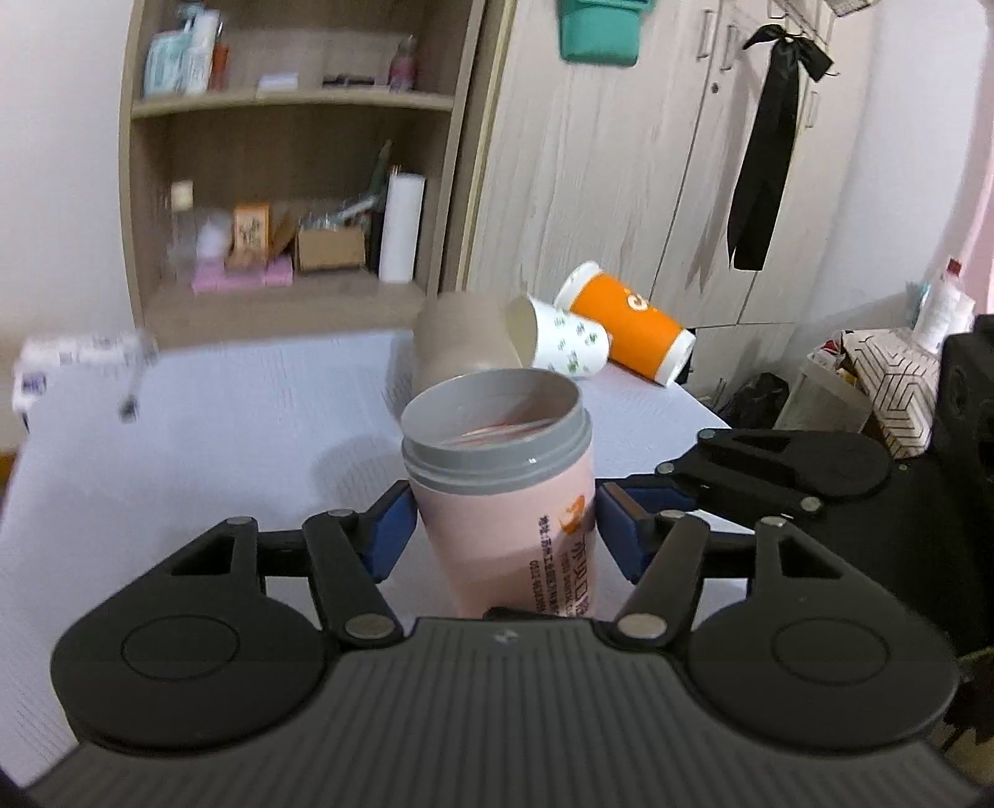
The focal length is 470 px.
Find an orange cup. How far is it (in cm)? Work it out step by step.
Position in the image: (650, 343)
Endpoints: (564, 282), (681, 368)
Apparent span = sqrt((681 - 564)^2 + (368 - 282)^2) = 145 px
Physical span ≈ 14.4 cm
Depth = focal length * physical span / apparent span = 470 * 14.4 / 145 = 46.7 cm
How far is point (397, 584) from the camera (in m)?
0.21
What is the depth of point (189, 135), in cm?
60.5
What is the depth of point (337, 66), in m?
0.67
